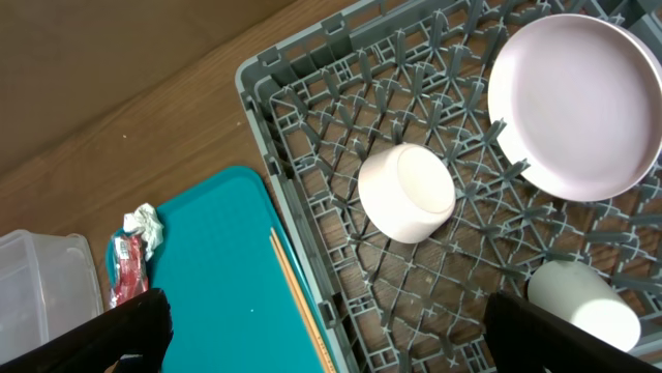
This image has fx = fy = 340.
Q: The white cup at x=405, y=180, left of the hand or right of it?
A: right
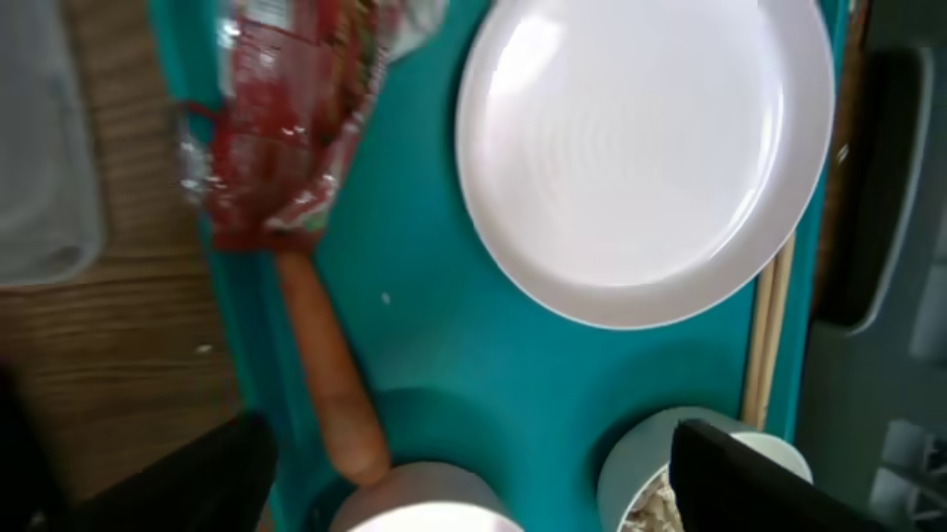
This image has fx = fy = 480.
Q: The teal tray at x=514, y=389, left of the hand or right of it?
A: right
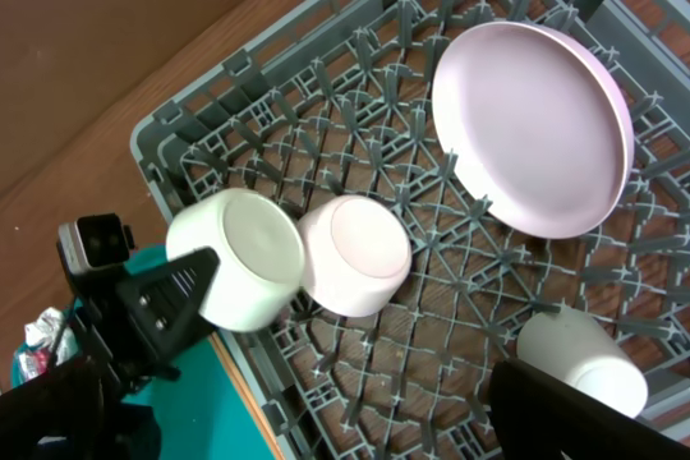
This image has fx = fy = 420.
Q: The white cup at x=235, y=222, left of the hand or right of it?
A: left
